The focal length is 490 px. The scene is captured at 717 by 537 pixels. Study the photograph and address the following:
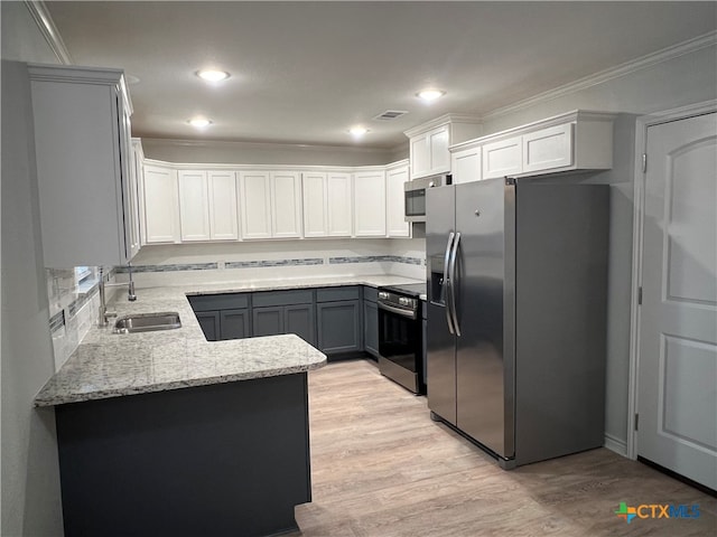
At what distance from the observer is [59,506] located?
1973 mm

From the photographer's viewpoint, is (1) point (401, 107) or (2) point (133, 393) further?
(1) point (401, 107)

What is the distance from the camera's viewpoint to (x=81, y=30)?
2357mm

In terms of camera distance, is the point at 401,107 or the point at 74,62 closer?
the point at 74,62

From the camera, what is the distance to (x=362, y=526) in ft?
8.07

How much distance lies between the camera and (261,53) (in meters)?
2.67

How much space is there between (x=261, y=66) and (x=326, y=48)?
0.48 m

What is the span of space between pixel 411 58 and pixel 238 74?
1.07 metres

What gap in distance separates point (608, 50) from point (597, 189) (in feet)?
2.66

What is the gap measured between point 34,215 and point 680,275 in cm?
319

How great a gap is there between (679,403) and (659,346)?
0.33 metres

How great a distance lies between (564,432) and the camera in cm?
313

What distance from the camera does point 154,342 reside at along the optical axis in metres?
2.66

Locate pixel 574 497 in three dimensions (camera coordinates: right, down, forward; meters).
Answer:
(1.18, 1.25, 2.68)

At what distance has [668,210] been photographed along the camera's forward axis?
2816 mm

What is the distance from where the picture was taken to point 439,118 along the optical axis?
4297 millimetres

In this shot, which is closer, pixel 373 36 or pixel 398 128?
pixel 373 36

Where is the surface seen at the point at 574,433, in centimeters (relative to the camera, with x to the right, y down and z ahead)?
(139, 106, 316)

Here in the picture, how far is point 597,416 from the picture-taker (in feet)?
10.6

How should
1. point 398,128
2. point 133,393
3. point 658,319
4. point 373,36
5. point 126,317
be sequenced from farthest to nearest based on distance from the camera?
point 398,128, point 126,317, point 658,319, point 373,36, point 133,393

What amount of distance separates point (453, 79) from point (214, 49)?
1.52 metres

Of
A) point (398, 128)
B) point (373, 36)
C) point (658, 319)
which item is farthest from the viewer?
point (398, 128)

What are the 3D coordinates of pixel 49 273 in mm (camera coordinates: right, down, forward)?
(-1290, 21, 2051)
